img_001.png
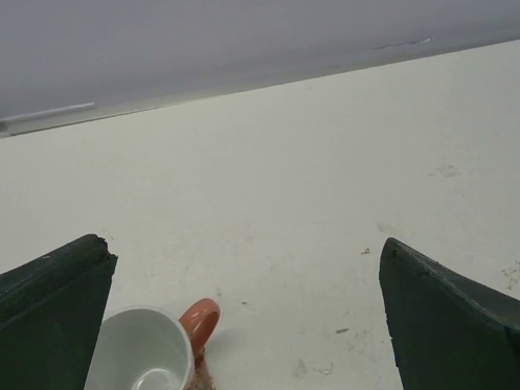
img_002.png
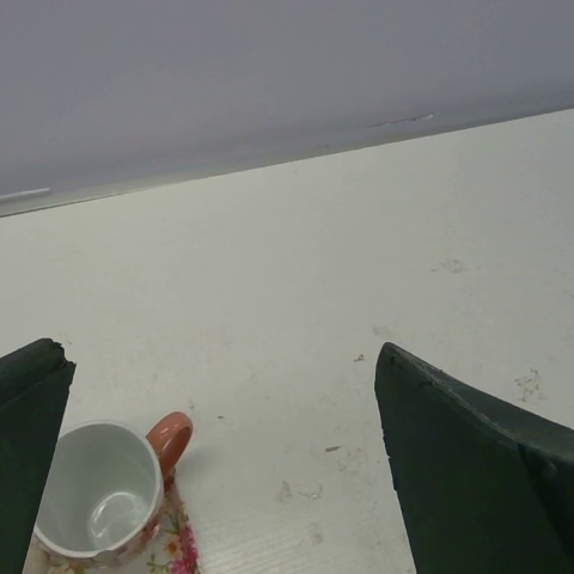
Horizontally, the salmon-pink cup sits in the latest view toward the left.
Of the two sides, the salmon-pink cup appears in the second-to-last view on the left.
